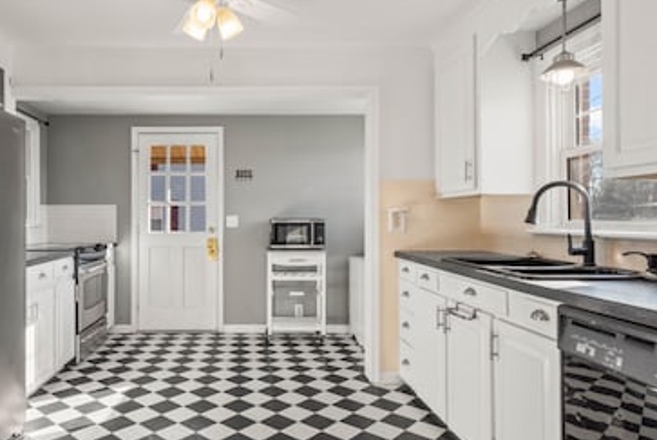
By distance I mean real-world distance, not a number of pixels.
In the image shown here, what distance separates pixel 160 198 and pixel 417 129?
263 centimetres

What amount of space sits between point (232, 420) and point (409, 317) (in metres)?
1.24

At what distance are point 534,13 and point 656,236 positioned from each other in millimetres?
1286

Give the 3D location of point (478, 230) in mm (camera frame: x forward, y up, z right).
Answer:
(3670, -65, 1007)

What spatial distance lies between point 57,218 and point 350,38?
3.34 meters

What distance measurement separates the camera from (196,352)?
13.6ft

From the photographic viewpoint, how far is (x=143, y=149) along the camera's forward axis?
474cm

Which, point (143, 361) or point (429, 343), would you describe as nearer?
point (429, 343)

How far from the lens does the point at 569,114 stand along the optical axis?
2957mm

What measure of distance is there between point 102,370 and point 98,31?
7.94 feet

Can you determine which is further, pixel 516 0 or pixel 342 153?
pixel 342 153

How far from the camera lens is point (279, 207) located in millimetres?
4977

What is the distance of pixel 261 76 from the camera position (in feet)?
11.2

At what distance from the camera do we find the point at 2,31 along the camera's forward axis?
9.51ft

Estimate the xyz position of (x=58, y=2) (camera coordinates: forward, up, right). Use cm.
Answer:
(254, 122, -151)

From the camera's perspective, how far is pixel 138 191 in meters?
4.74

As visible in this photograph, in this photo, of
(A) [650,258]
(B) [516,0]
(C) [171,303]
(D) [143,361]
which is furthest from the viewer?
(C) [171,303]

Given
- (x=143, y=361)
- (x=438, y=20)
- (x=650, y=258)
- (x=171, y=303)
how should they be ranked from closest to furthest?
(x=650, y=258), (x=438, y=20), (x=143, y=361), (x=171, y=303)

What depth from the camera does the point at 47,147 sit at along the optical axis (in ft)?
15.1

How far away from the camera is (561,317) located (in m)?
1.80

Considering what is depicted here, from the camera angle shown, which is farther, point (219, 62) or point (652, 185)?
point (219, 62)

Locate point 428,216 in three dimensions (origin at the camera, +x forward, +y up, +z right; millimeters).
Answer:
(3600, 35, 656)

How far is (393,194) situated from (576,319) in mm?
1920
